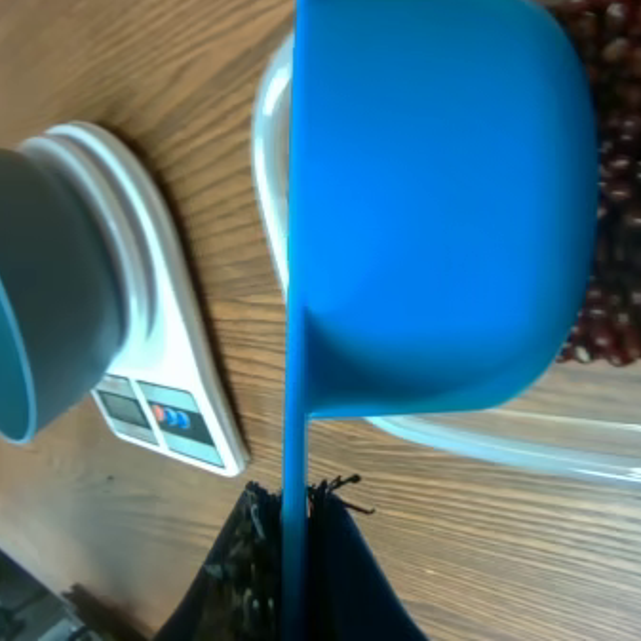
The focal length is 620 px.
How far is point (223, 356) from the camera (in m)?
0.356
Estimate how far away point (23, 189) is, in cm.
29.3
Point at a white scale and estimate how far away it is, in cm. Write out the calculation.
Pixel: (156, 394)
Edge pixels: (74, 122), (181, 461)
Apparent span = sqrt((181 - 74)^2 + (461 - 122)^2) = 355 px
Physical span ≈ 21.9 cm
Distance = focal length * physical span / apparent span = 620 * 21.9 / 355 = 38.2 cm
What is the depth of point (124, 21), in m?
0.318
